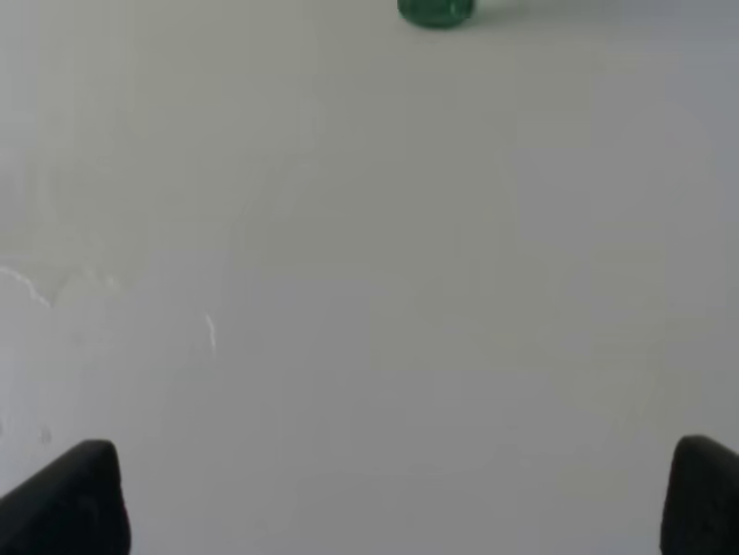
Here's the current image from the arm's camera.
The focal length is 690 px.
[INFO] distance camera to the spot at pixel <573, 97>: 45 cm.
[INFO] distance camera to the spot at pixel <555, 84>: 46 cm.
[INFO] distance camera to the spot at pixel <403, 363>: 38 cm.
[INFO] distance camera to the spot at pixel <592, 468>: 36 cm.
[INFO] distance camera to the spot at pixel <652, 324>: 39 cm.
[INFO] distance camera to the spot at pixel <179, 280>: 41 cm.
